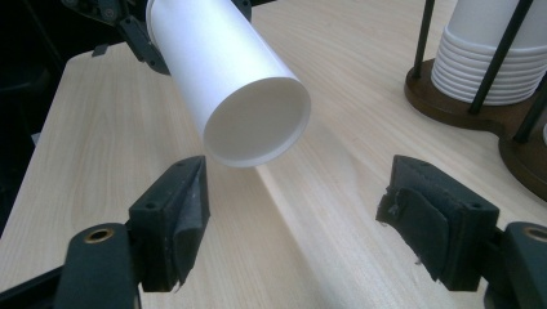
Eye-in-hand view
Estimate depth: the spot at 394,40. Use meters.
I'd say 0.351 meters.

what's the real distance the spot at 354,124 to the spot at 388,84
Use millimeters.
The distance is about 74 millimeters.

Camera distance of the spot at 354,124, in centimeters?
I'd estimate 24.1 centimeters.

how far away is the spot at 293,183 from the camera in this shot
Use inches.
The depth is 8.0 inches.

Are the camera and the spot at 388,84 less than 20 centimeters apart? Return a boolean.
False

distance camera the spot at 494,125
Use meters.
I'd estimate 0.208 meters.

